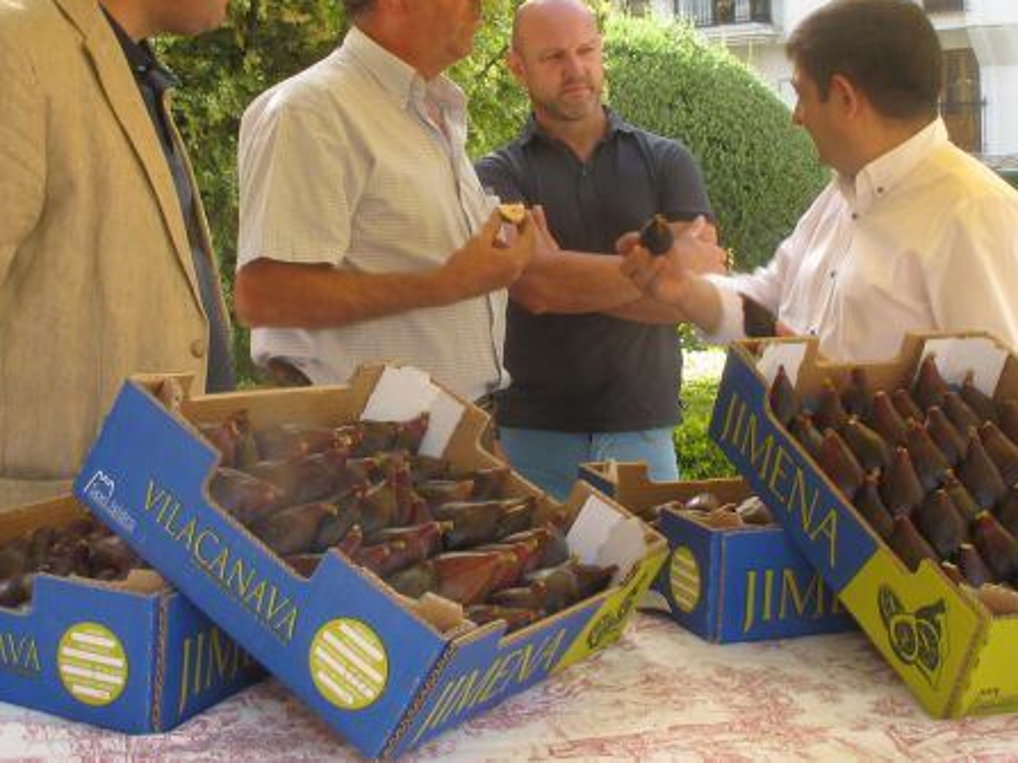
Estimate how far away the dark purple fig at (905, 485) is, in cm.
184.3
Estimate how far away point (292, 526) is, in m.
1.58
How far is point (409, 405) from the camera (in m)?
1.97
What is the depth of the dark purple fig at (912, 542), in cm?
174.5
